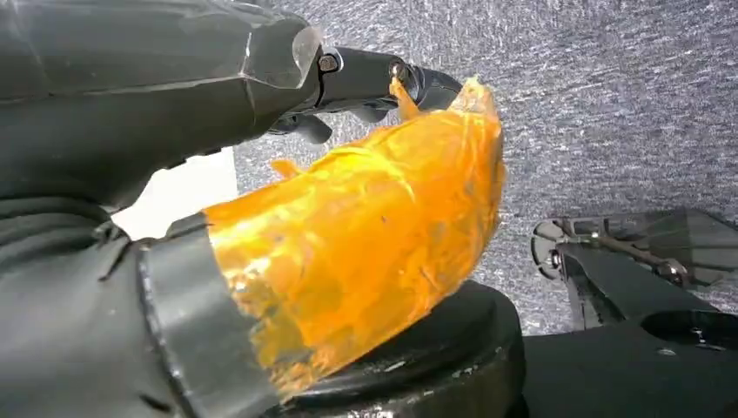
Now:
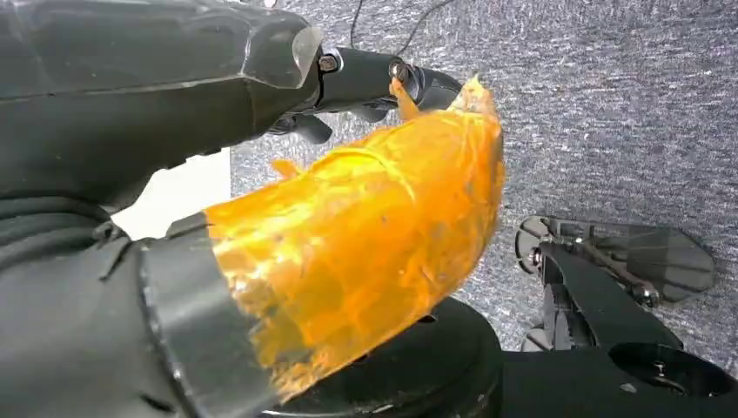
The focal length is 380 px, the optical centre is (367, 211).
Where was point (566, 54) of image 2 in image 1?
[548, 59]
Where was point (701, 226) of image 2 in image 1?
[718, 202]
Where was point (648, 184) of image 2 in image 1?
[654, 168]
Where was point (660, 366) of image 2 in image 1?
[698, 332]
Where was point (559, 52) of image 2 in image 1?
[540, 58]
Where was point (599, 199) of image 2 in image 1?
[608, 192]
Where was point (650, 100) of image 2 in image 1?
[638, 88]
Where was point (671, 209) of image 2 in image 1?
[683, 190]
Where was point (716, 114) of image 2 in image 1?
[706, 90]
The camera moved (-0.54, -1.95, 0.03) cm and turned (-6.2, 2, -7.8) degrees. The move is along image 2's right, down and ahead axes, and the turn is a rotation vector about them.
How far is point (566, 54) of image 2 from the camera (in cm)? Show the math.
Match in image 1: (548, 59)
Lens distortion: small
With the camera's turn undone = (548, 59) rotated by (6.2, -2, 7.8) degrees = (562, 39)
Disparity in y = 39 - 54 = -15 px
Pixels from centre = 39 - 211 = -172 px
Depth = (focal length * move down - pixels from centre * move ahead) / disparity = (380 * (-1.95) - (-172) * 0.03) / (-15) = (-741 - (-5.16)) / (-15) = -735.84 / (-15) = 49.1 cm
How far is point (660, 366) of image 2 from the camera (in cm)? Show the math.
Match in image 1: (698, 332)
Lens distortion: small
With the camera's turn undone = (698, 332) rotated by (6.2, -2, 7.8) degrees = (650, 325)
Disparity in y = 325 - 366 = -41 px
Pixels from centre = 325 - 211 = 114 px
Depth = (focal length * move down - pixels from centre * move ahead) / disparity = (380 * (-1.95) - 114 * 0.03) / (-41) = (-741 - 3.42) / (-41) = -744.42 / (-41) = 18.2 cm
